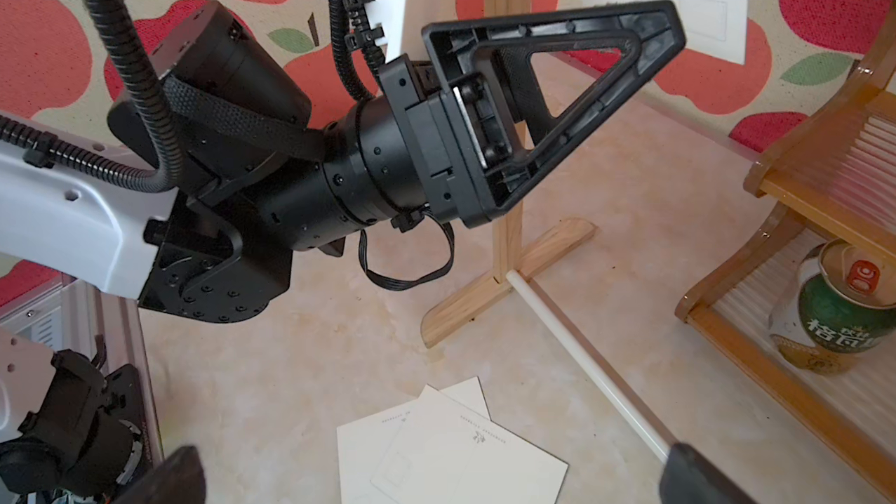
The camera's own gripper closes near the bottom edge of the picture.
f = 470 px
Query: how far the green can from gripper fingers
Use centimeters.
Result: 36.6 centimetres.
